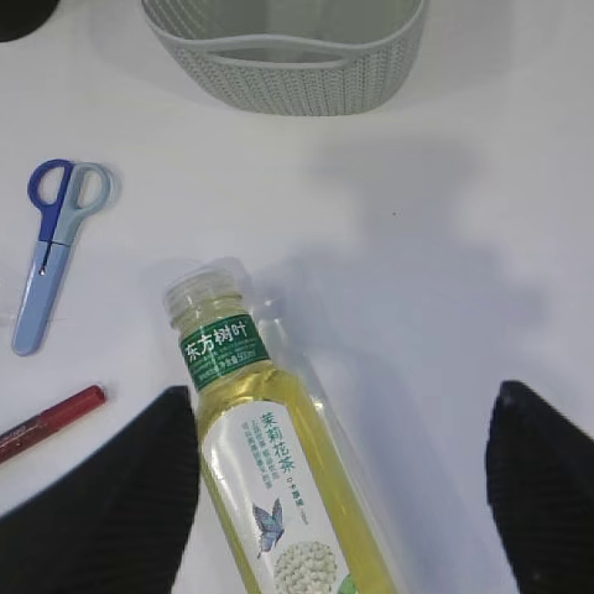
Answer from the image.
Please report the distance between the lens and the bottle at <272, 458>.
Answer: ~277mm
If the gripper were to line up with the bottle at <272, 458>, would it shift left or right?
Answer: left
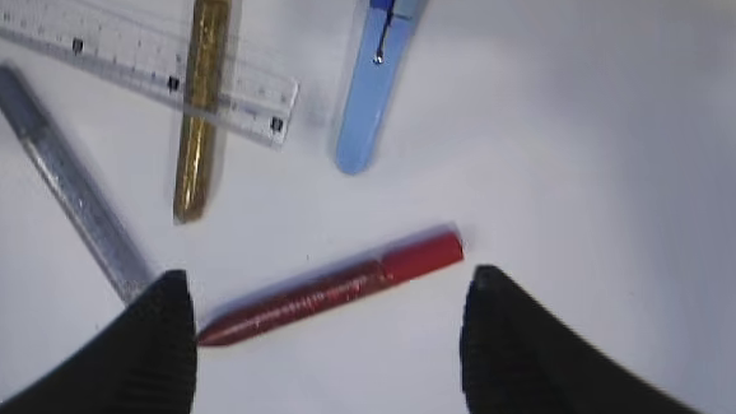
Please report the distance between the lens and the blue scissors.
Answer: ~249mm
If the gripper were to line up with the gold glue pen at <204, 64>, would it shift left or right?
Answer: left
